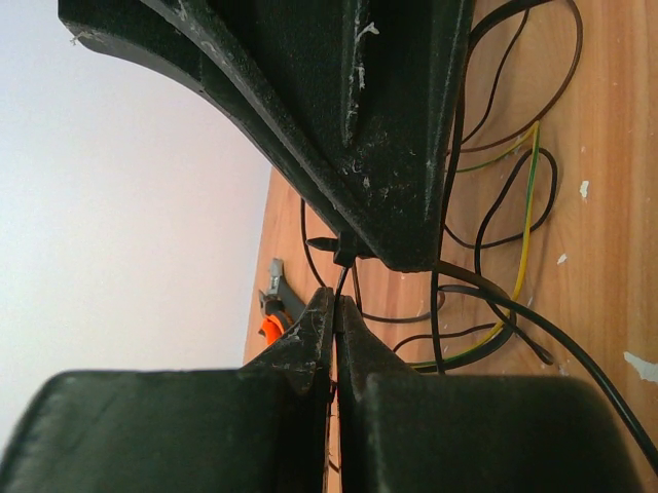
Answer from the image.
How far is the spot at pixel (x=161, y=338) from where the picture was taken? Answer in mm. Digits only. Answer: 609
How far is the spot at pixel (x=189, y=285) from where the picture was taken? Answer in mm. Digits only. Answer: 635
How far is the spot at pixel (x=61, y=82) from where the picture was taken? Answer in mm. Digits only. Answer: 599
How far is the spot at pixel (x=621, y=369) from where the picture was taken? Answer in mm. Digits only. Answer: 123
